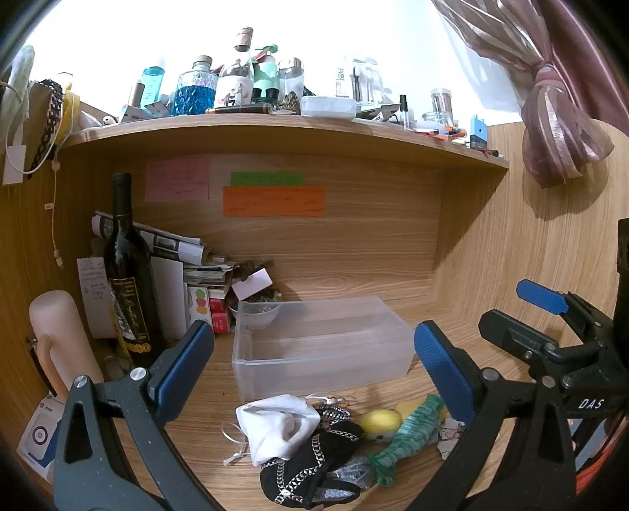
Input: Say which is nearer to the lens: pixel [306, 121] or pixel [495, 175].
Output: Pixel [306, 121]
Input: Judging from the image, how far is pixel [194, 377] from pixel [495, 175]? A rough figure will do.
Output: 22 in
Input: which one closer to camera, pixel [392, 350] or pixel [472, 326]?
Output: Pixel [392, 350]
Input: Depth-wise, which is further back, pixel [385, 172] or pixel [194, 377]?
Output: Pixel [385, 172]
